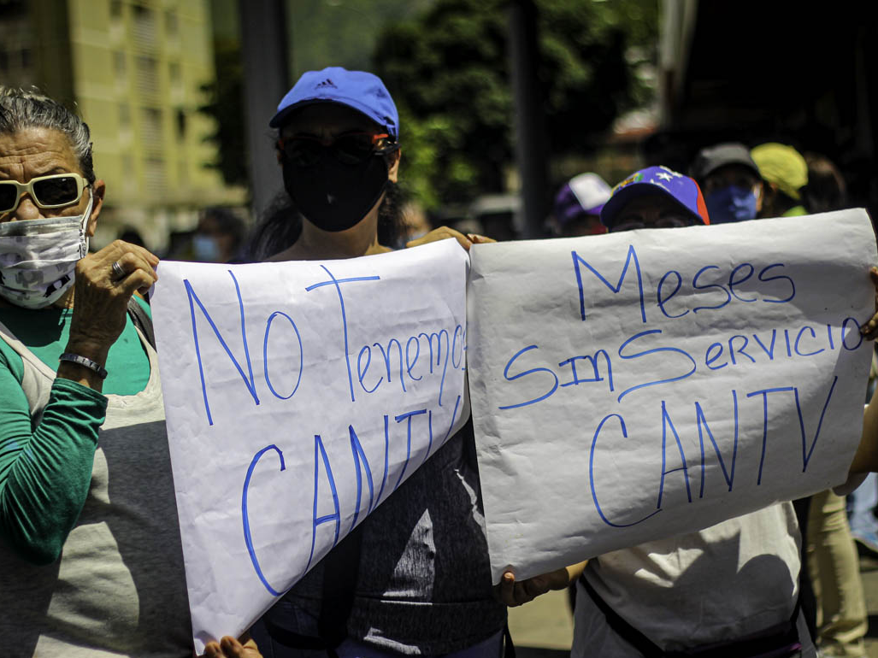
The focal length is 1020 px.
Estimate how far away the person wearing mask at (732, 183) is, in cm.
412.9
